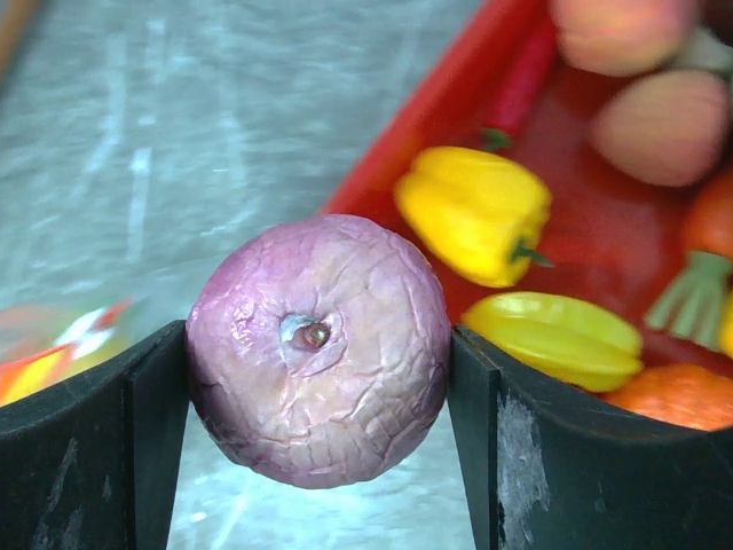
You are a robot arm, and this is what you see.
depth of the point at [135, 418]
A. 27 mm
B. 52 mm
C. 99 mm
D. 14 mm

C

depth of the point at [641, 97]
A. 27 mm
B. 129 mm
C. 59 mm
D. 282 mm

D

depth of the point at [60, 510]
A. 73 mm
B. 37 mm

A

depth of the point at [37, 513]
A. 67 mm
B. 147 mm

A

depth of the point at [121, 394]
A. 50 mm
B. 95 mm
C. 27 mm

B

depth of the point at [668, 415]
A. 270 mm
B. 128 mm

A

